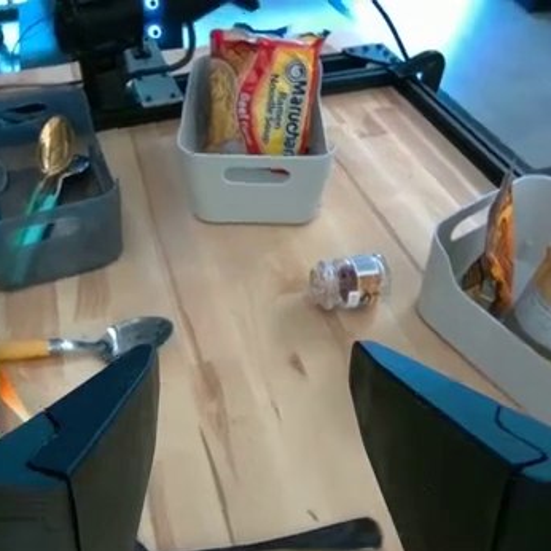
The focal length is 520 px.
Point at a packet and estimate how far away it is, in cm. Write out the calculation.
Pixel: (263, 88)
Edges: (211, 88), (316, 94)
Apparent size = √((316 - 211)² + (94 - 88)²) = 105 px
Actual size ≈ 10.2 cm
Distance from the camera = focal length · actual size / apparent size = 520 · 10.2 / 105 = 50.5 cm
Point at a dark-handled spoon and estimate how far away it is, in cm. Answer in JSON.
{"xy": [349, 535], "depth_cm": 30.8}
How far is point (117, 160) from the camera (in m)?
0.574
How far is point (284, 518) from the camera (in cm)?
31.8
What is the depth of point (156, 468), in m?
0.340
